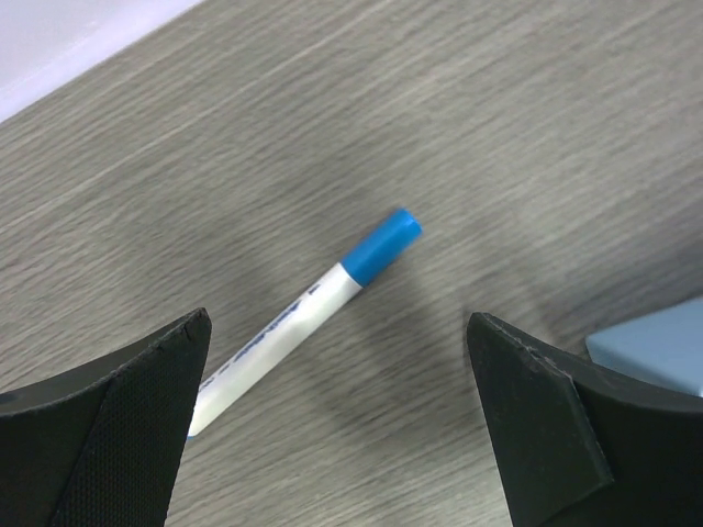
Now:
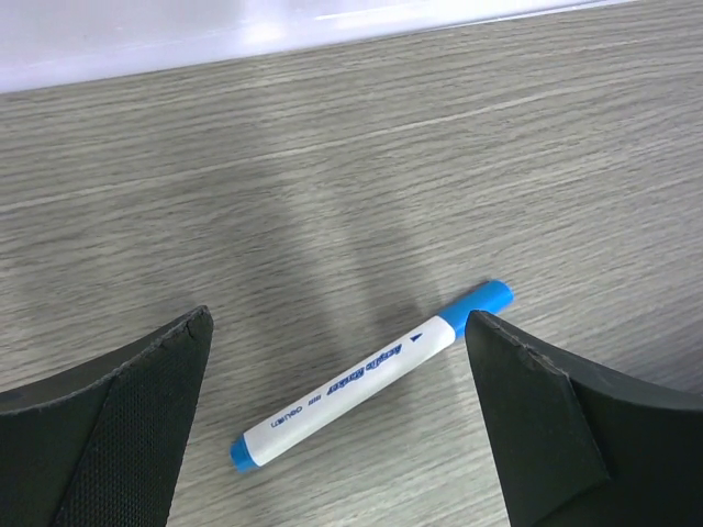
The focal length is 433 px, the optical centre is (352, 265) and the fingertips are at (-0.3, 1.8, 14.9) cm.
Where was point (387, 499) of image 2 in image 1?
[326, 456]
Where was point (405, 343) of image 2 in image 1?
[305, 298]
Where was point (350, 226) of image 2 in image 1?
[238, 191]
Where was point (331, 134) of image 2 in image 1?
[202, 104]
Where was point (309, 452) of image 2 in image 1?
[241, 418]
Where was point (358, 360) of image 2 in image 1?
[271, 324]
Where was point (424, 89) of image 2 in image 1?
[287, 21]
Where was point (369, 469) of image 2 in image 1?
[302, 428]
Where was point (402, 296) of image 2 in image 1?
[303, 250]
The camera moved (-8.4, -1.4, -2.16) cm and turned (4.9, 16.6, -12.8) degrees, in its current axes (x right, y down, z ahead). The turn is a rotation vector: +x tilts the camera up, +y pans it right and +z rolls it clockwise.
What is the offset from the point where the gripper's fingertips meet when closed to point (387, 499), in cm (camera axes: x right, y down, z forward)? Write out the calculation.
Same point in image 1: (326, 456)
Lens distortion: small
Without the rotation = (326, 456) rotated by (-4.9, -16.6, 12.8) degrees = (138, 493)
Shift in x = 138 - 387 = -249 px
Pixels from centre = 138 - 352 = -214 px
Depth = (focal length * move right - pixels from centre * move ahead) / shift = (433 * (-8.4) - (-214) * (-2.16)) / (-249) = (-3637.2 - 462.24) / (-249) = -4099.44 / (-249) = 16.5 cm
Right of the camera = (x - centre x) * depth / focal length = (387 - 352) * 16.5 / 433 = 1.3 cm
Down from the camera = (y - centre y) * depth / focal length = (499 - 265) * 16.5 / 433 = 8.9 cm
From the fingertips = (right, down, depth) - fingertips = (1.3, 8.9, 16.5) - (-0.3, 1.8, 14.9) = (1.6, 7.1, 1.6) cm
Between the fingers? no
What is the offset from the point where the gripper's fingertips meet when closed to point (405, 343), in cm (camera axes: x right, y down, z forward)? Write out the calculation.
Same point in image 1: (305, 298)
Lens distortion: small
Without the rotation = (305, 298) rotated by (-4.9, -16.6, 12.8) degrees = (159, 313)
Shift in x = 159 - 405 = -246 px
Pixels from centre = 159 - 352 = -193 px
Depth = (focal length * move right - pixels from centre * move ahead) / shift = (433 * (-8.4) - (-193) * (-2.16)) / (-246) = (-3637.2 - 416.88) / (-246) = -4054.08 / (-246) = 16.5 cm
Right of the camera = (x - centre x) * depth / focal length = (405 - 352) * 16.5 / 433 = 2.0 cm
Down from the camera = (y - centre y) * depth / focal length = (343 - 265) * 16.5 / 433 = 3.0 cm
From the fingertips = (right, down, depth) - fingertips = (2.0, 3.0, 16.5) - (-0.3, 1.8, 14.9) = (2.3, 1.2, 1.6) cm
Between the fingers? no
